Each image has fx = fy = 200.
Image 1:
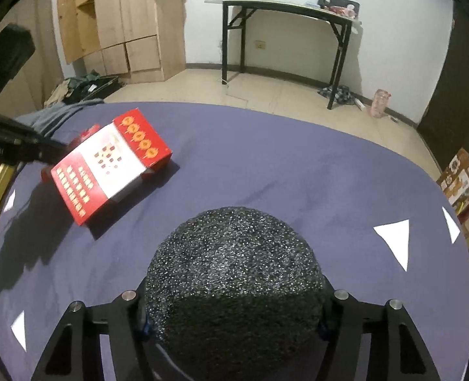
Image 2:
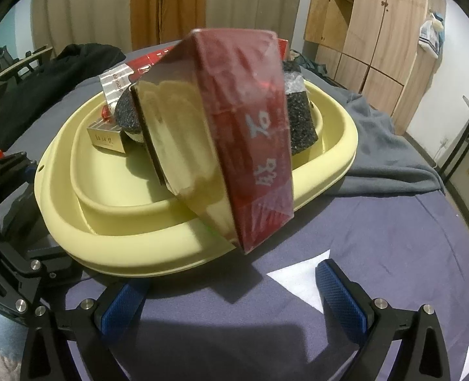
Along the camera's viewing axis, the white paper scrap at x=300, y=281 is 10cm out.
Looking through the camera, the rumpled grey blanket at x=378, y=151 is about 18cm away.
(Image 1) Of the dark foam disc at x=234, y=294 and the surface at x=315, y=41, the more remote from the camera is the surface at x=315, y=41.
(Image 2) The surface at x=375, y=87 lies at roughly 123cm from the camera.
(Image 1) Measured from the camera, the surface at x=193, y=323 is 6cm away.
